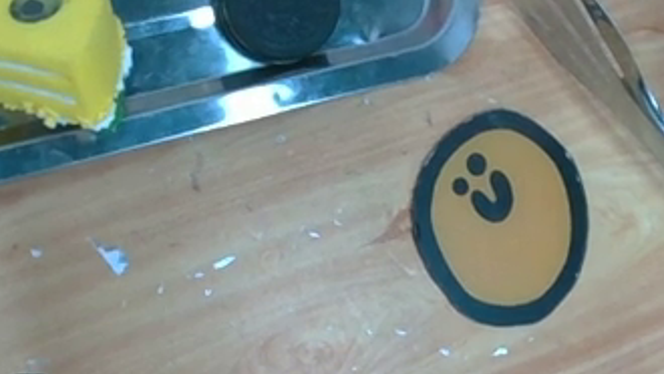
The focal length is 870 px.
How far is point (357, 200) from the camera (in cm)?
35.5
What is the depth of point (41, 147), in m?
0.314
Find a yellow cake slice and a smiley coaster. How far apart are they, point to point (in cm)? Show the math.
Yellow cake slice: pixel (21, 47), depth ~ 27.5 cm
Smiley coaster: pixel (500, 194), depth ~ 37.2 cm
Offset across the image ~ 17.7 cm
Depth offset = 37.2 - 27.5 = 9.7 cm
Total distance = sqrt(offset across the image**2 + depth offset**2) = sqrt(17.7**2 + 9.7**2) = 20.2 cm
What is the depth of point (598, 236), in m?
0.387
